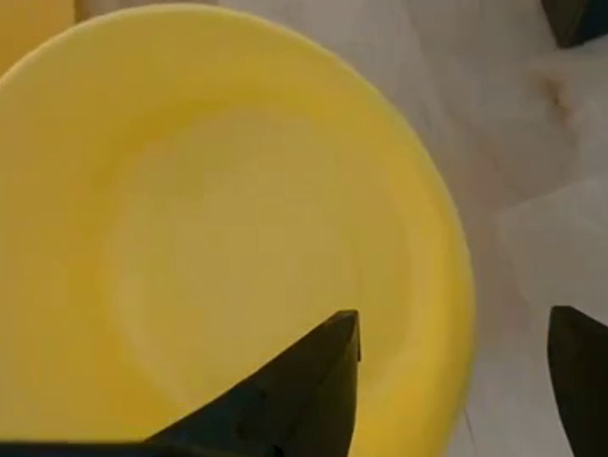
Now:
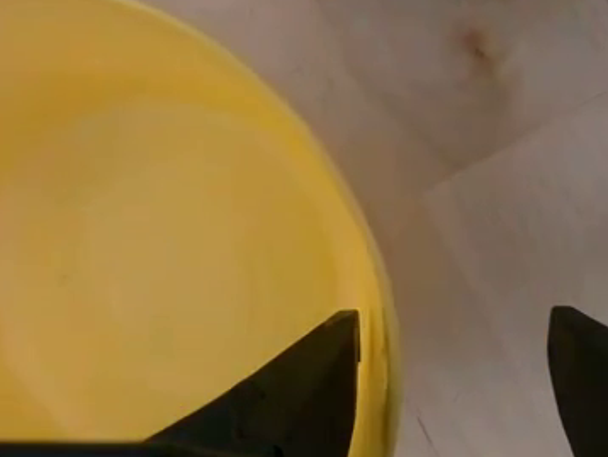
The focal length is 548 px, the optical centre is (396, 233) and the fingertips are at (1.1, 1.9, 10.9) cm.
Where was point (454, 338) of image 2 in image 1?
[506, 346]
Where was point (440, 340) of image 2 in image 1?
[493, 346]
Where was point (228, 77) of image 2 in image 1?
[344, 96]
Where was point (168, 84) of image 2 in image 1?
[294, 96]
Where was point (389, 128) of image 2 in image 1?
[471, 155]
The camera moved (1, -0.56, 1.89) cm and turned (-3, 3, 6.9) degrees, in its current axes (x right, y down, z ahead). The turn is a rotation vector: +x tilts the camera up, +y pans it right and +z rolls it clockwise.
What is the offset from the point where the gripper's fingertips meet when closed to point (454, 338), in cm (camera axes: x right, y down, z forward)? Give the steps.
Same point in image 1: (506, 346)
Lens distortion: small
With the camera's turn undone = (506, 346) rotated by (3, -3, -6.9) degrees = (486, 303)
Parallax in y = 303 - 338 = -35 px
Pixels from centre = 303 - 233 = 70 px
Depth = (focal length · move down - pixels from centre · move ahead) / parallax = (548 · (-0.56) - 70 · 1.89) / (-35) = (-306.88 - 132.3) / (-35) = -439.18 / (-35) = 12.5 cm
Right of the camera = (x - centre x) · depth / focal length = (454 - 396) · 12.5 / 548 = 1.3 cm
Down from the camera = (y - centre y) · depth / focal length = (338 - 233) · 12.5 / 548 = 2.4 cm
Offset = (right, down, depth) - fingertips = (1.3, 2.4, 12.5) - (1.1, 1.9, 10.9) = (0.2, 0.5, 1.6) cm
Would the fingertips close on that exact spot? maybe
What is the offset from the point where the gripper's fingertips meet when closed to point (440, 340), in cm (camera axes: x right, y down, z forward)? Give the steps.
Same point in image 1: (493, 346)
Lens distortion: small
With the camera's turn undone = (493, 346) rotated by (3, -3, -6.9) degrees = (474, 305)
Parallax in y = 305 - 340 = -35 px
Pixels from centre = 305 - 233 = 72 px
Depth = (focal length · move down - pixels from centre · move ahead) / parallax = (548 · (-0.56) - 72 · 1.89) / (-35) = (-306.88 - 136.08) / (-35) = -442.96 / (-35) = 12.7 cm
Right of the camera = (x - centre x) · depth / focal length = (440 - 396) · 12.7 / 548 = 1.0 cm
Down from the camera = (y - centre y) · depth / focal length = (340 - 233) · 12.7 / 548 = 2.5 cm
Offset = (right, down, depth) - fingertips = (1.0, 2.5, 12.7) - (1.1, 1.9, 10.9) = (-0.1, 0.6, 1.8) cm
Would the fingertips close on that exact spot? maybe
